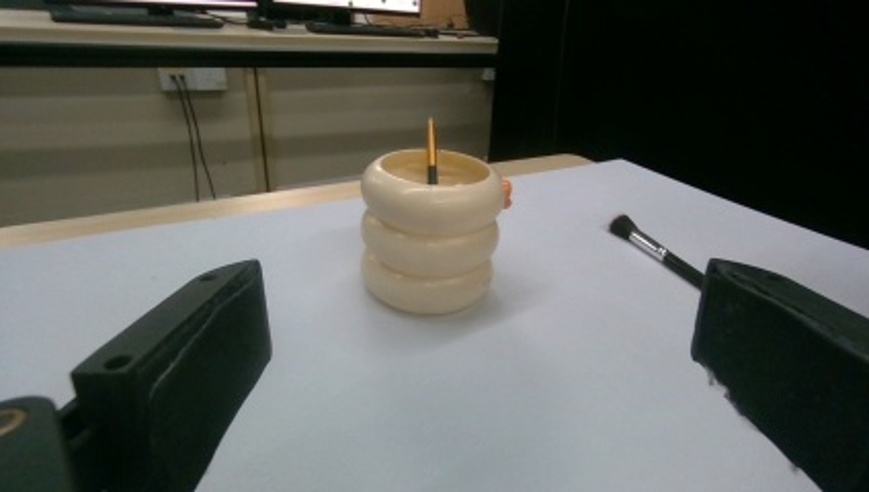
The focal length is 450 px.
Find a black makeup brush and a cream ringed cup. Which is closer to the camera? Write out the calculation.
Black makeup brush: at (654, 249), depth ≈ 42.9 cm
Cream ringed cup: at (431, 244), depth ≈ 29.3 cm
Compare the depths: 29.3 < 42.9
Closer: cream ringed cup
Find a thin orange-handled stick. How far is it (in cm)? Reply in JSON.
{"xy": [431, 150], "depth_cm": 34.1}
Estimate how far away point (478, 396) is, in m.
0.26
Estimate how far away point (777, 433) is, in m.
0.07
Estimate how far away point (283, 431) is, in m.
0.23
